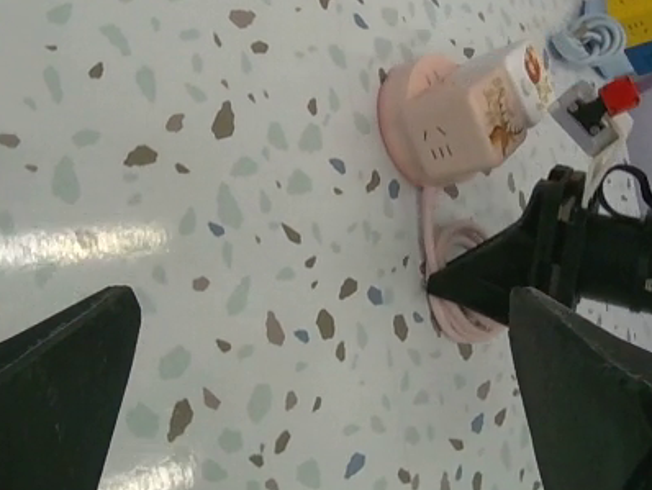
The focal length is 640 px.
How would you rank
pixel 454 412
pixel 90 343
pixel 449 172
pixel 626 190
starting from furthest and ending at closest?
1. pixel 626 190
2. pixel 454 412
3. pixel 449 172
4. pixel 90 343

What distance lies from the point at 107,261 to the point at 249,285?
8.4 centimetres

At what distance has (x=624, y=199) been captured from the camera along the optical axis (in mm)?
760

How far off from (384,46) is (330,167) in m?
0.122

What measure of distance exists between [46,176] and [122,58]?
0.249 feet

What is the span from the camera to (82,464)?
123 millimetres

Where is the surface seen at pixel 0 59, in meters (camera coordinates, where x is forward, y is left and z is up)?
(0.288, 0.147, 0.084)

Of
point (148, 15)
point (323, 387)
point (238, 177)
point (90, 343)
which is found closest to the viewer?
point (90, 343)

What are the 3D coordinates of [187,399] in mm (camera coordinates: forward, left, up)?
(333, 70, -77)

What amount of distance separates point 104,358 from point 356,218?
1.027 feet

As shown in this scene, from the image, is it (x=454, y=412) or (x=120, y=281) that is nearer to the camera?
(x=120, y=281)

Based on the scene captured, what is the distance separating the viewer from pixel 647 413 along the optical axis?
0.081m

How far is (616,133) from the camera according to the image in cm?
37.0

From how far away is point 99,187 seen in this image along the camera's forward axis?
1.028 feet

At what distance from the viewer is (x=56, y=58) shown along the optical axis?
30.5 centimetres

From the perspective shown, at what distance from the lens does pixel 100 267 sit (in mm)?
310

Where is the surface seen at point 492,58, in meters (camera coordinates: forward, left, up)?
(0.428, -0.115, 0.129)

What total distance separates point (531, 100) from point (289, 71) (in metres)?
0.167

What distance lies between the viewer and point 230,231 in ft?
1.188

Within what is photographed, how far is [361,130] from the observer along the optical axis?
0.448 m

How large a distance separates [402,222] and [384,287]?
5.3 cm

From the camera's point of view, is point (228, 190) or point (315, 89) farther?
point (315, 89)
